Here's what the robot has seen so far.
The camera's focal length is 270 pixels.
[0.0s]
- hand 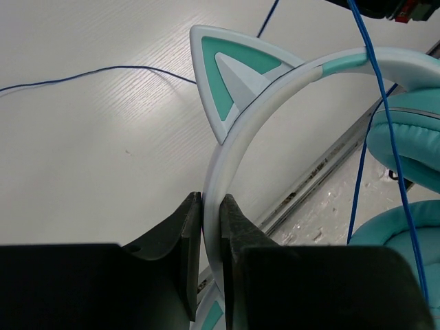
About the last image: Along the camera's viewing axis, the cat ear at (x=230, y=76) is 4.7 in out.
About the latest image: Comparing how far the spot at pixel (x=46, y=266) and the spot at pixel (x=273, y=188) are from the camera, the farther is the spot at pixel (x=273, y=188).
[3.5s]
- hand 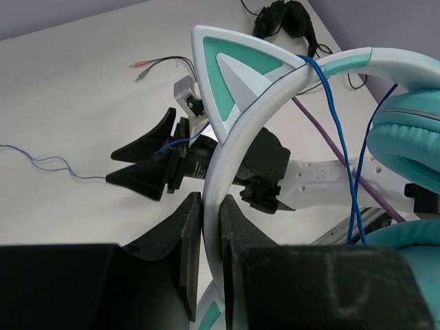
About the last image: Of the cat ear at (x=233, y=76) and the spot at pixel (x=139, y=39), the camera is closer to the cat ear at (x=233, y=76).
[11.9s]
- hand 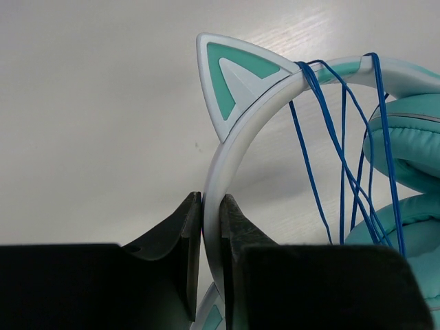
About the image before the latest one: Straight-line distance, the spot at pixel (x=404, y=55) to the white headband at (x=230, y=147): 3.6 in.
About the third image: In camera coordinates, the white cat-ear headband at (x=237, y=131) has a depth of 4.8 in.
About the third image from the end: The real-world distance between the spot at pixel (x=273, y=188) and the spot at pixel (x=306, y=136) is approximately 3.8 in.
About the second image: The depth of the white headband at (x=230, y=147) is 4.8 in.
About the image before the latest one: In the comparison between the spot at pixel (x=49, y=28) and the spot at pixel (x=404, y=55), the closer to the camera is the spot at pixel (x=404, y=55).
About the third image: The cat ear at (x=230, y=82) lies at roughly 4.8 in from the camera.
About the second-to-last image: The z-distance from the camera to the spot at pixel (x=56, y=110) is 21.5 in.
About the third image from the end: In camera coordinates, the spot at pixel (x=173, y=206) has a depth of 14.4 in.
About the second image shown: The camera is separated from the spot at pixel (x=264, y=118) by 4.8 in.
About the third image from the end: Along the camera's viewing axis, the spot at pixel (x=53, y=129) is 13.2 in out.
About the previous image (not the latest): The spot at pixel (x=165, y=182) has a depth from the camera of 14.7 in.
